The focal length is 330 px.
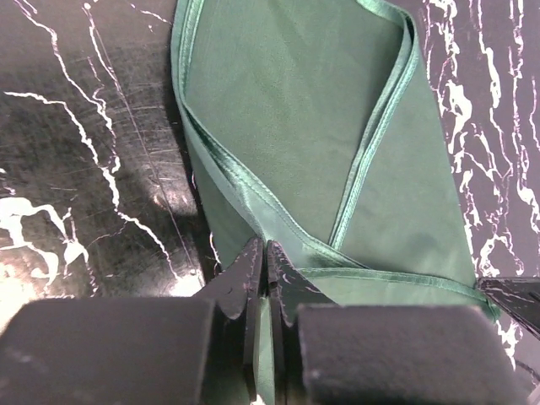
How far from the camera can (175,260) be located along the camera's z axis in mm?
179

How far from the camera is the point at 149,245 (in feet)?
0.564

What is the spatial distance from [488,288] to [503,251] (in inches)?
2.76

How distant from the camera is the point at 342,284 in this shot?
0.226m

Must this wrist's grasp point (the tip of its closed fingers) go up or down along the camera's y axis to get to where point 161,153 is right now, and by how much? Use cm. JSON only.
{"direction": "up", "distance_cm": 4.6}

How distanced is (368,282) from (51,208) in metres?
0.199

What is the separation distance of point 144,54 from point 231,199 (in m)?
0.084

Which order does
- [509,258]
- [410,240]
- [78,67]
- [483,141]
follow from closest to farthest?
[78,67]
[410,240]
[483,141]
[509,258]

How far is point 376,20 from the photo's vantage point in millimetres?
226

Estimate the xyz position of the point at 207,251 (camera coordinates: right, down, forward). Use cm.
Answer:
(-3.6, 2.6, 18.7)

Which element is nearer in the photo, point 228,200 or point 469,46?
point 228,200

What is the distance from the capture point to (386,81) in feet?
0.759

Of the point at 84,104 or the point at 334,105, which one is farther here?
the point at 334,105

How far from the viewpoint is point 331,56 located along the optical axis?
0.692 feet

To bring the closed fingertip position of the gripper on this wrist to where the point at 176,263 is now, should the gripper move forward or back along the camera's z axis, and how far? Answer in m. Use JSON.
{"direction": "forward", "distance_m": 0.030}

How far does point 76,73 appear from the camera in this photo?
0.150 metres

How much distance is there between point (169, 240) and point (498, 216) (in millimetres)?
308

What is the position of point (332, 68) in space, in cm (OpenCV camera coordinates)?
(4.0, -8.9, 21.2)

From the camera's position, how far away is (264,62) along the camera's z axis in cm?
19.0

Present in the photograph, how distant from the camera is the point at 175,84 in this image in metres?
0.167

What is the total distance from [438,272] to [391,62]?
0.171m

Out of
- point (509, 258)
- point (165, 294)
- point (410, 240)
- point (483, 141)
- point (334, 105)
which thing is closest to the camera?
point (165, 294)

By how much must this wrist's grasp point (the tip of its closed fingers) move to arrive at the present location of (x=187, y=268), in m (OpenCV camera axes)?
(-0.044, 0.016, 0.033)

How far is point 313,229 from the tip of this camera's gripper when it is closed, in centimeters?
7.2

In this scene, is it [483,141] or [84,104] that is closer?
[84,104]

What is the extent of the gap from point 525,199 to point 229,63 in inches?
13.04

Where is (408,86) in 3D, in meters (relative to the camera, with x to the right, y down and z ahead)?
(0.101, -0.088, 0.241)
